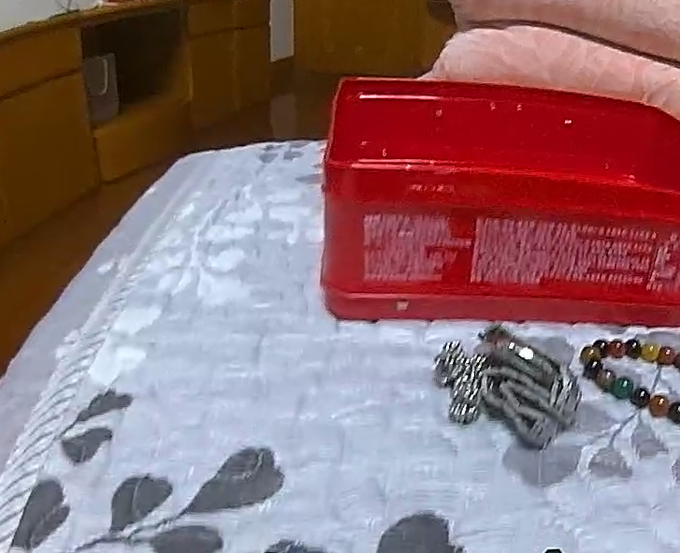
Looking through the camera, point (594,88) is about 0.921m away.
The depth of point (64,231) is 1.595m.
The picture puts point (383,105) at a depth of 0.417m.
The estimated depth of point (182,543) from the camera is 0.146m.
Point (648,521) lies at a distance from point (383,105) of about 0.344m.
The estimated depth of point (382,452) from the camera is 0.176m.
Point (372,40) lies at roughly 3.765m from the camera.
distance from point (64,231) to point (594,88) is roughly 1.438m
